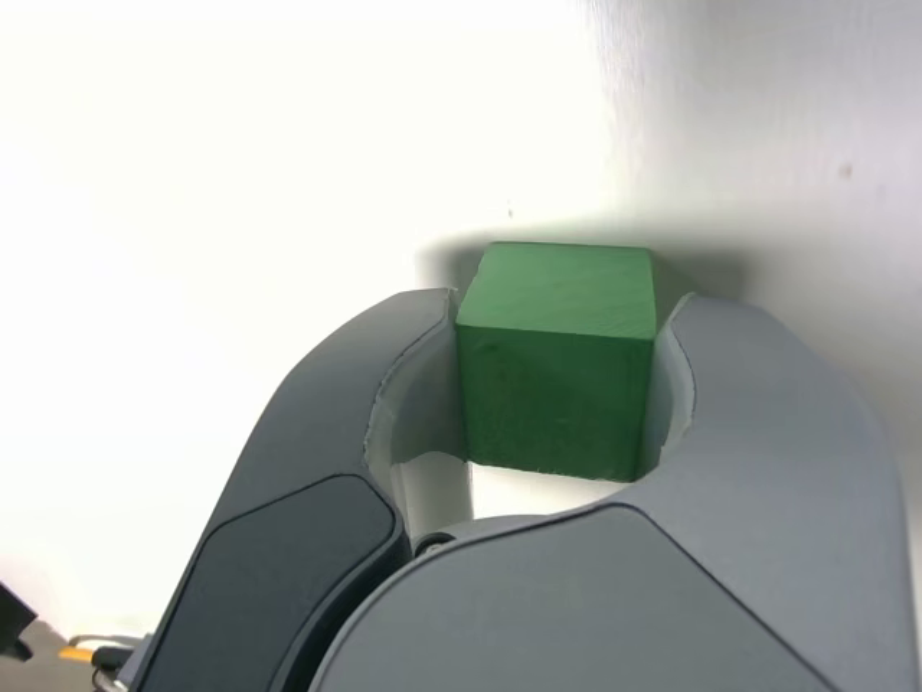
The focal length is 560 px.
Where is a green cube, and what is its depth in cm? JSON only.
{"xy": [559, 353], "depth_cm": 10.5}
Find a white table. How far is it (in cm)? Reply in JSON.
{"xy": [216, 173], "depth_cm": 15.5}
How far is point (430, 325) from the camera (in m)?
0.103
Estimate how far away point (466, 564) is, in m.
0.058
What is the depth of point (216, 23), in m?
0.131
